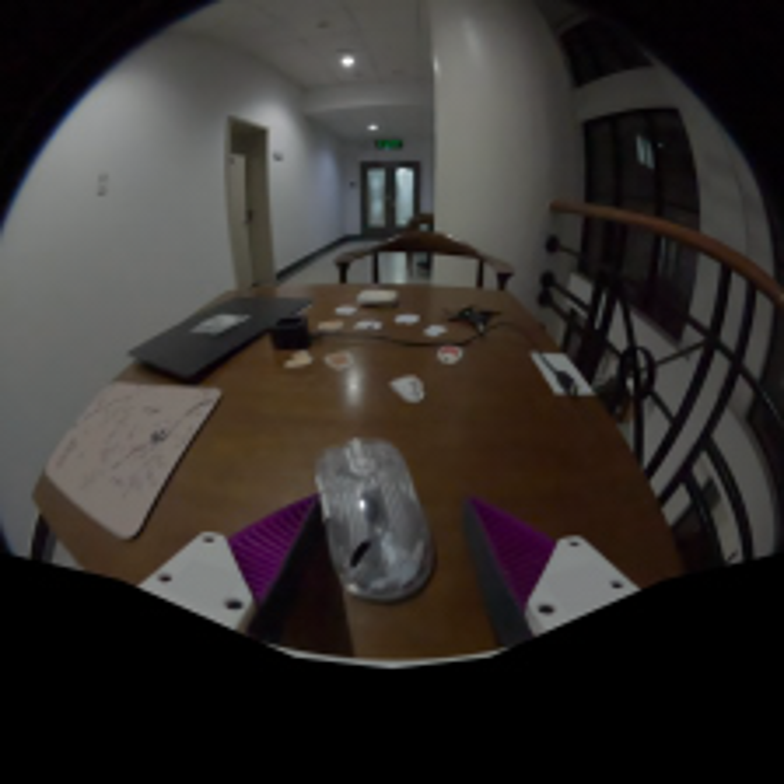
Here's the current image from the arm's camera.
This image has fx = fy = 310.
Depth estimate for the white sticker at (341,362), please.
0.379 m

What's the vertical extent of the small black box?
0.033 m

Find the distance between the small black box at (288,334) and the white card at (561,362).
0.385 m

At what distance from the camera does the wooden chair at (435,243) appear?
1.208 m

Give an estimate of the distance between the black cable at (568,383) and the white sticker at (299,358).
0.344 m

